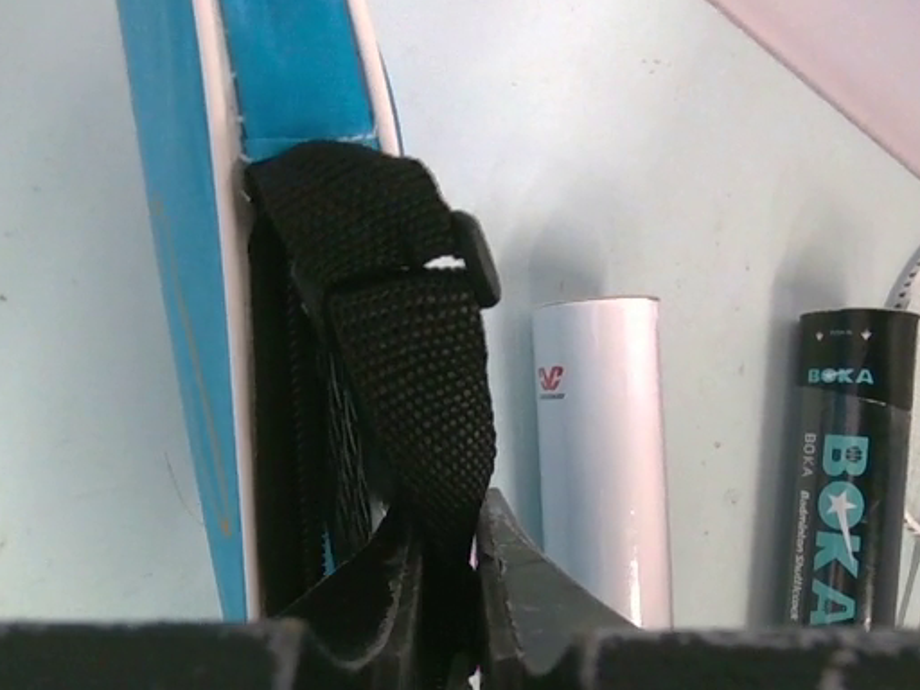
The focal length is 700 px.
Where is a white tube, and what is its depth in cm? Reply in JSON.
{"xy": [595, 345], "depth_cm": 33.9}
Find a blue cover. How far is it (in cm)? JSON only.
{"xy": [300, 83], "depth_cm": 12.6}
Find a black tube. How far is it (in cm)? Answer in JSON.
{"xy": [856, 353], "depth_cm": 40.9}
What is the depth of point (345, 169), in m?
0.117
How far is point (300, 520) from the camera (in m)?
0.136
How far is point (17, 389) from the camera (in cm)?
29.7
